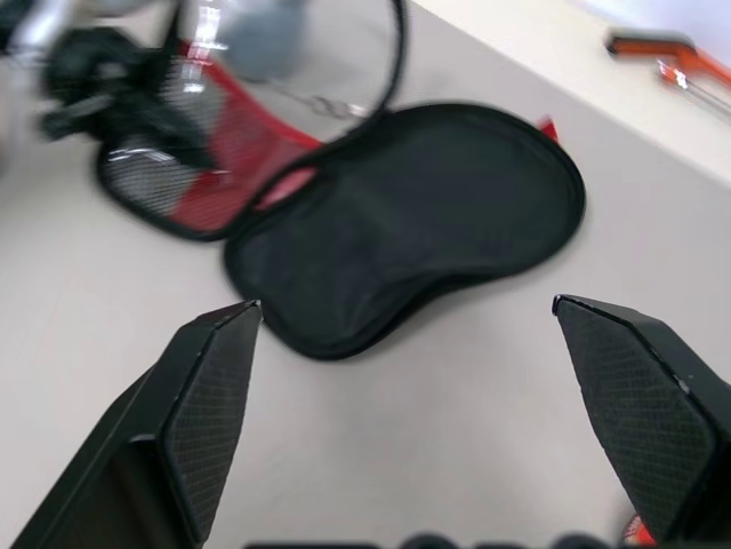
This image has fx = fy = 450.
- What's the difference between how far the spot at column 584, row 239 is and how far the spot at column 640, row 413 is from the camera? Answer in inches.
- 8.8 inches.
- quick q: the spot at column 621, row 448 farther from cam than the spot at column 186, row 233? True or false?
- False.
- How far is the spot at column 621, row 448 away from the spot at column 439, row 295? Answer in inches.
- 6.8 inches.
- Estimate how far the spot at column 122, row 421 lies from the spot at column 640, row 413 in the physical scene. Answer in inches.
- 3.1 inches.
- Is the spot at column 649, row 526 set back farther from the camera than the spot at column 439, row 295? True or false?
- False.
- How far back from the lens is the spot at column 122, row 421? Answer in inches.
- 2.4 inches.
